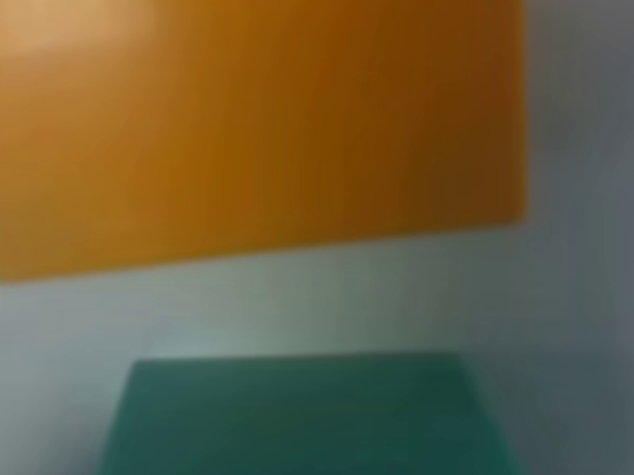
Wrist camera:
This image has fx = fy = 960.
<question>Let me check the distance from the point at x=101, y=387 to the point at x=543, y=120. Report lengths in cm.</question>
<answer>6.0 cm</answer>
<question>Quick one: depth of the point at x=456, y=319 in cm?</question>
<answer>11.5 cm</answer>
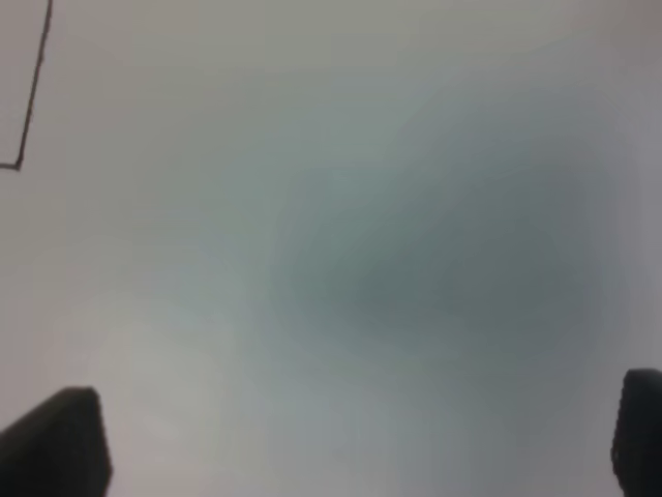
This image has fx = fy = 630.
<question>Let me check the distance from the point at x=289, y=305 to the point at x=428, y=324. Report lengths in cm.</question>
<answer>7.4 cm</answer>
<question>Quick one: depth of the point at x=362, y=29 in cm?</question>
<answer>33.8 cm</answer>
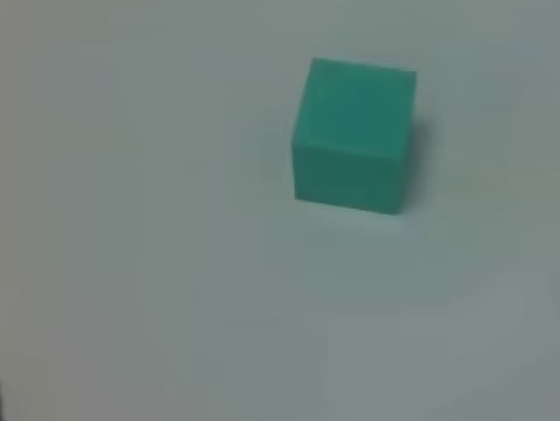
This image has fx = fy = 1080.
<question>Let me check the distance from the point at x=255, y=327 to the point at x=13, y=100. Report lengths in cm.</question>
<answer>14.6 cm</answer>
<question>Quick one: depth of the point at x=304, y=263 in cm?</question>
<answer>40.5 cm</answer>
